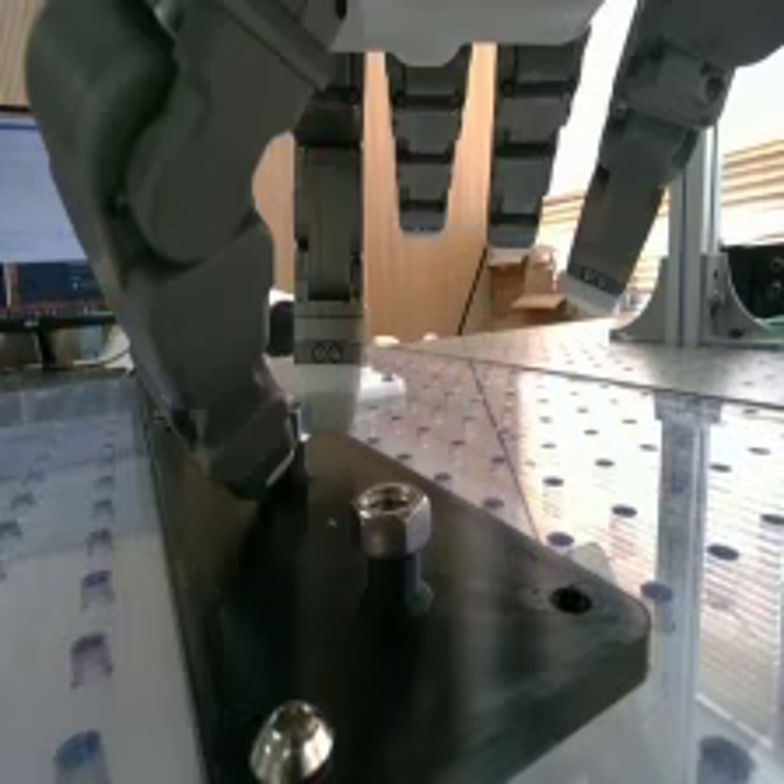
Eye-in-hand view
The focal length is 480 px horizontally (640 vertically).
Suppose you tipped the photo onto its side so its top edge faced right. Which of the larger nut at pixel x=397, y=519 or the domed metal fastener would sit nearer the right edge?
the larger nut
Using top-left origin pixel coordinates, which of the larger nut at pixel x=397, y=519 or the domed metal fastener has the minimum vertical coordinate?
the larger nut
